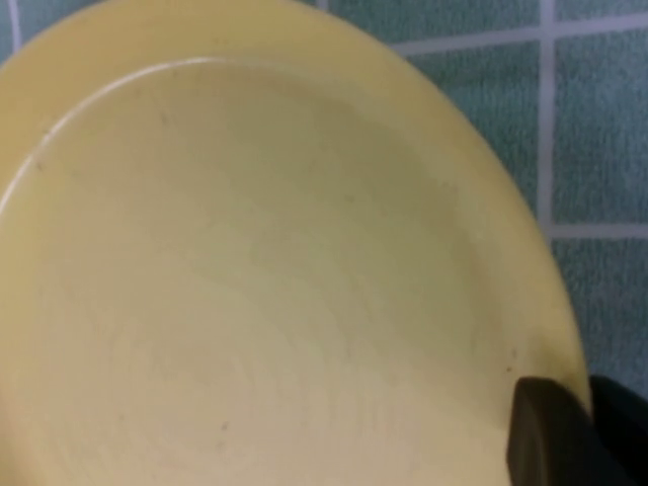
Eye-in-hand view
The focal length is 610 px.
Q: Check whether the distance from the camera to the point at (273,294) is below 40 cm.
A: yes
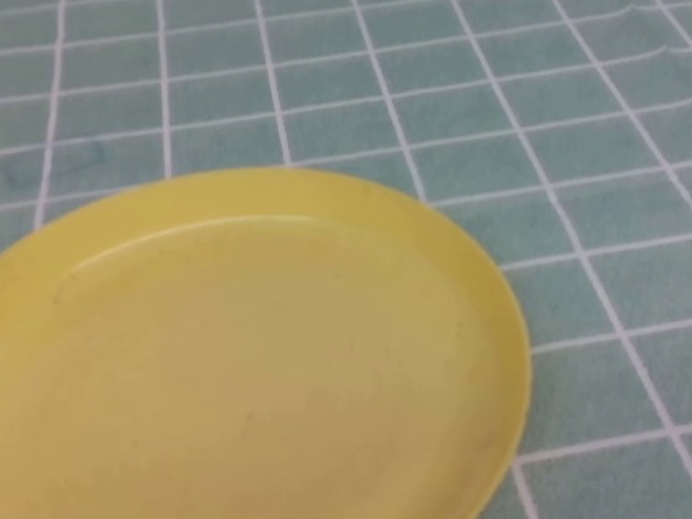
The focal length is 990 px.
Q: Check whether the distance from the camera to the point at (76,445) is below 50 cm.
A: yes
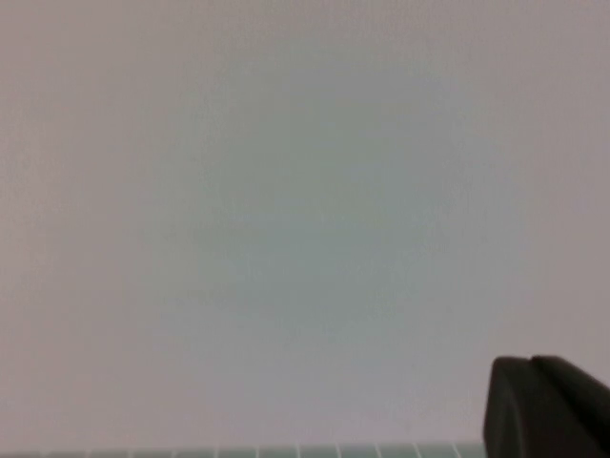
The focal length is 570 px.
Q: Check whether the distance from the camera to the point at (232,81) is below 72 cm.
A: yes
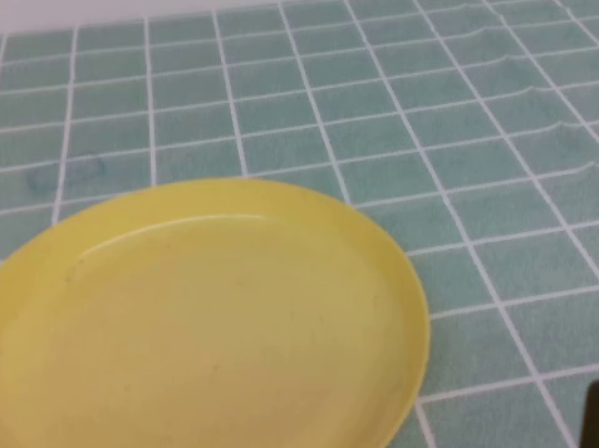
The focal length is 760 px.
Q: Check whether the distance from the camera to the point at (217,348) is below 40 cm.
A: yes
